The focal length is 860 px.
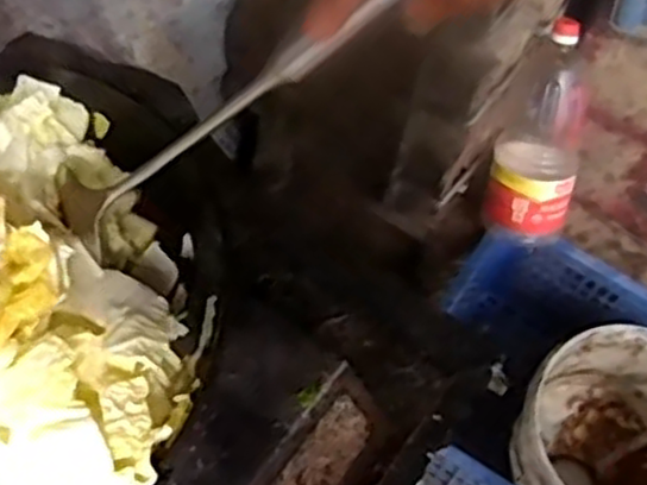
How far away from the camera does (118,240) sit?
0.550 meters

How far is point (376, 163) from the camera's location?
1358 mm

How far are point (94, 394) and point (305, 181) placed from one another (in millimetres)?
1025

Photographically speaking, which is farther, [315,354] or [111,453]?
[315,354]

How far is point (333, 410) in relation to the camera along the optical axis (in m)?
0.595

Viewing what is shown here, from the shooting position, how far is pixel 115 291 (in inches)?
19.06

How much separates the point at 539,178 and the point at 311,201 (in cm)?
44.2

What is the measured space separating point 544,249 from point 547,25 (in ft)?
1.040

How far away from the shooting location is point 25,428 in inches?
16.11

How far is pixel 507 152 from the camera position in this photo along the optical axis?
1126 millimetres

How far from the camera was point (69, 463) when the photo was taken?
0.406 m

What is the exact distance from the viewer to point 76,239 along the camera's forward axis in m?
0.496

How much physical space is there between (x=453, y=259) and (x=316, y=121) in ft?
1.020

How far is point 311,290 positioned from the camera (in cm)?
72.6

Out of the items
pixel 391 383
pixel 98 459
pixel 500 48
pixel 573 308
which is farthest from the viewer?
pixel 573 308

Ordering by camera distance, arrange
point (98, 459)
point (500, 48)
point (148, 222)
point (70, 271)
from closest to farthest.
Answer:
point (98, 459) < point (70, 271) < point (148, 222) < point (500, 48)

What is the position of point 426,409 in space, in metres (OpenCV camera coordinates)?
(0.082, 0.131, 0.677)

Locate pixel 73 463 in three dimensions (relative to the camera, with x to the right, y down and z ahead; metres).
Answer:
(-0.111, 0.098, 0.406)

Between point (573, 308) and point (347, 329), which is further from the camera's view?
point (573, 308)

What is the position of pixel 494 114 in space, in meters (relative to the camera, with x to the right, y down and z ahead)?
(0.239, -0.179, 1.174)

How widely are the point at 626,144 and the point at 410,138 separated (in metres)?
0.295

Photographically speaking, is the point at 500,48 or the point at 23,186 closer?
the point at 23,186

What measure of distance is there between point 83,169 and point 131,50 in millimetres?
629
